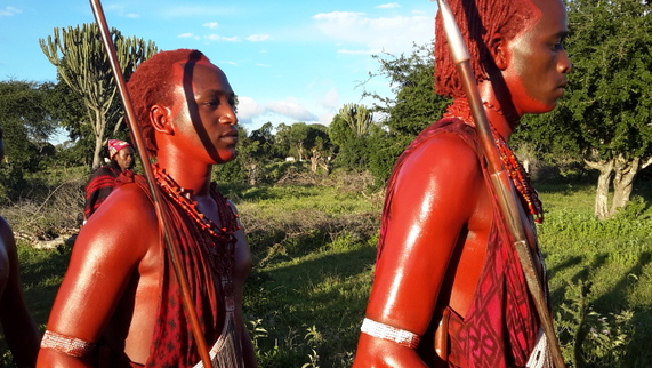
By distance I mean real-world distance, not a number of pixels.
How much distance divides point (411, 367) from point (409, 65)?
17.5 metres

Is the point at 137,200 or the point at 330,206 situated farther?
the point at 330,206

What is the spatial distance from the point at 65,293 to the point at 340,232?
10960 millimetres

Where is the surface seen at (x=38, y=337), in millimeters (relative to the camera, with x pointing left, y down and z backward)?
(1123, 599, -2480)

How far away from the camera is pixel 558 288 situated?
8.01 meters

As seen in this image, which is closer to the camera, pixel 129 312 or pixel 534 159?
pixel 129 312

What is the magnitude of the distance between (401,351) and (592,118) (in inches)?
565

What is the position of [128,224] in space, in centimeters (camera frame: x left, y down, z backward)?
(49, 10, -157)

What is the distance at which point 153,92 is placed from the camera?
74.6 inches

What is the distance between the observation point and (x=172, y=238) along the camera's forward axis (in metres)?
1.61

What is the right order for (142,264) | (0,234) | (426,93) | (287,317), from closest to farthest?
(142,264)
(0,234)
(287,317)
(426,93)

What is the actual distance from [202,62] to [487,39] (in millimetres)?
847

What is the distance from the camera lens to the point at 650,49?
1355cm

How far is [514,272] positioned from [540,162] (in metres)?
28.7

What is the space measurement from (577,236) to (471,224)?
38.1 feet

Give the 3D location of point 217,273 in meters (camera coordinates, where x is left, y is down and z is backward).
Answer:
(0.31, 0.26, -1.83)

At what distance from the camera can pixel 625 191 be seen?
15646 mm

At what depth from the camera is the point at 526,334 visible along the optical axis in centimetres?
153

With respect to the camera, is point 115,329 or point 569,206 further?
point 569,206

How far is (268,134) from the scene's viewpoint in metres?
46.0

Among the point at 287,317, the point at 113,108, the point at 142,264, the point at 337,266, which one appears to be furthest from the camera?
the point at 113,108

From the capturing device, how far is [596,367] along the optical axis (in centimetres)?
519

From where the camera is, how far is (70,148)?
25797 millimetres
